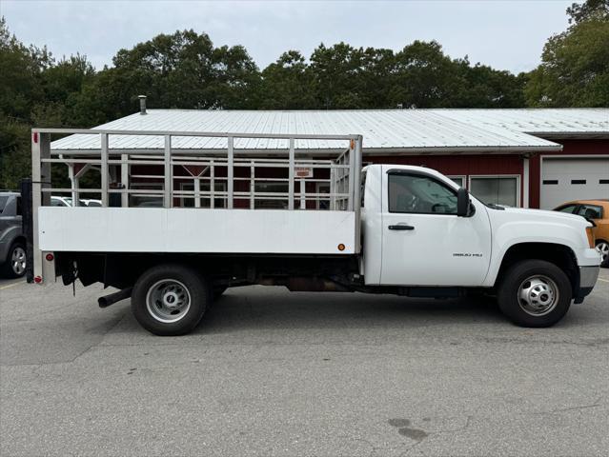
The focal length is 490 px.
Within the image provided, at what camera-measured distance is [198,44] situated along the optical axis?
4613 centimetres

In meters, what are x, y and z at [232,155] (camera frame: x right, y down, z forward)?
(-0.86, -0.87, 5.86)

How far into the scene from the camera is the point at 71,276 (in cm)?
617

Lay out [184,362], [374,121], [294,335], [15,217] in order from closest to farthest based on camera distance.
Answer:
[184,362] → [294,335] → [15,217] → [374,121]

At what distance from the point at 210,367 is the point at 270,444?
1723mm

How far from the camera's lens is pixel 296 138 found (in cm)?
586

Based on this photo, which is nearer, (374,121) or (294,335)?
(294,335)

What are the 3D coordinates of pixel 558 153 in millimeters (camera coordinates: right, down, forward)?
(8348, -2455, 16164)

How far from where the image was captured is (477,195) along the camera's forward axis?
15.3m

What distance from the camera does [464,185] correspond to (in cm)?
1504

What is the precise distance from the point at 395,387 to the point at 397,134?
39.7ft

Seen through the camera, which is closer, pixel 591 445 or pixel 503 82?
pixel 591 445

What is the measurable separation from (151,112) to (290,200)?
1652 centimetres

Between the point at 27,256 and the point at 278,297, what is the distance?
389 cm

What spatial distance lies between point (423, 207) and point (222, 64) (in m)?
43.8

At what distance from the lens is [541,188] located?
1626 cm

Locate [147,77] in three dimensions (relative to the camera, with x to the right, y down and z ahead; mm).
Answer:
(-13239, -12719, 41512)

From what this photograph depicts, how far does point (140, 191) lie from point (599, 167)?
15870 mm

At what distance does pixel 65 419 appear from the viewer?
12.4 ft

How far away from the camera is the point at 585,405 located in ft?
13.1

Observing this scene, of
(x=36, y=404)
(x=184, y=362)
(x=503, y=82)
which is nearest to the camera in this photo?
(x=36, y=404)

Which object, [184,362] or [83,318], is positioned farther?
[83,318]

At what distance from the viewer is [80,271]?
6186 millimetres
